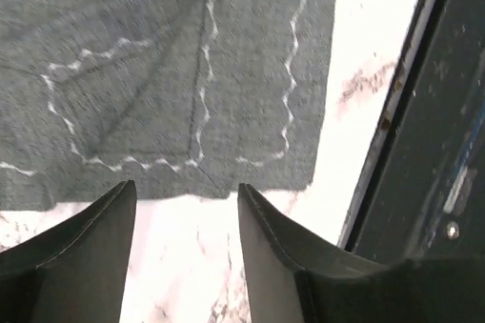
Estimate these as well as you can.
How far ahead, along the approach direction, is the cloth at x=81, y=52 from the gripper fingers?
Approx. 2.7 inches
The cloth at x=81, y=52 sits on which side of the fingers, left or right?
Left
